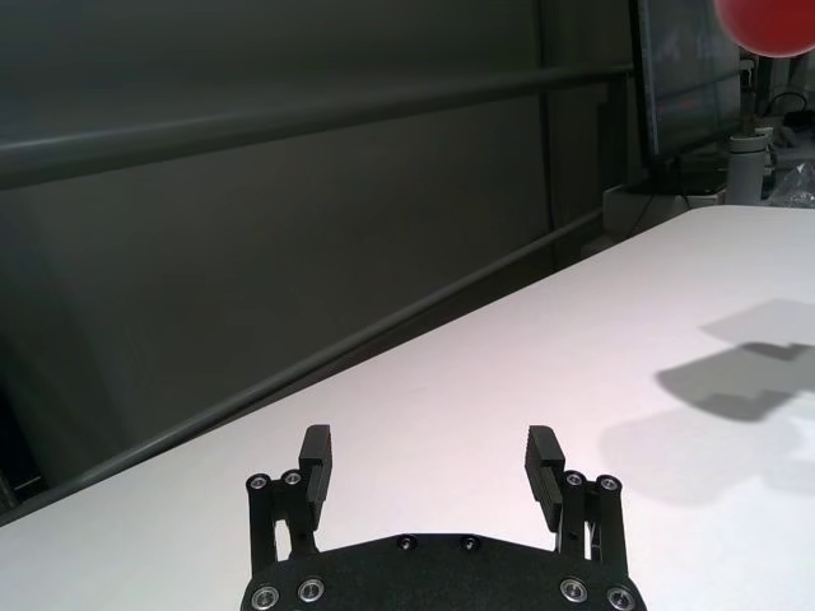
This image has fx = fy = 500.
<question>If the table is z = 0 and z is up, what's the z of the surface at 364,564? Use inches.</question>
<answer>about 4.7in</answer>
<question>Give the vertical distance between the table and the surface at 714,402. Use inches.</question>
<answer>about 0.0in</answer>
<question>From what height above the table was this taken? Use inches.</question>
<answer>about 8.1in</answer>
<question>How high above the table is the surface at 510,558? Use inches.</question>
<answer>about 4.6in</answer>
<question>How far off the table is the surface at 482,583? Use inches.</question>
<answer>about 4.6in</answer>
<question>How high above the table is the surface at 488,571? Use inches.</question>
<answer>about 4.6in</answer>
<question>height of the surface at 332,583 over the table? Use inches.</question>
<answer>about 4.8in</answer>
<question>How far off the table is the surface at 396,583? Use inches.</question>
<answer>about 4.7in</answer>
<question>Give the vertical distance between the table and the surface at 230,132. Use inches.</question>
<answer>about 8.6in</answer>
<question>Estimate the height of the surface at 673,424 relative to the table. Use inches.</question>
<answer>about 0.0in</answer>
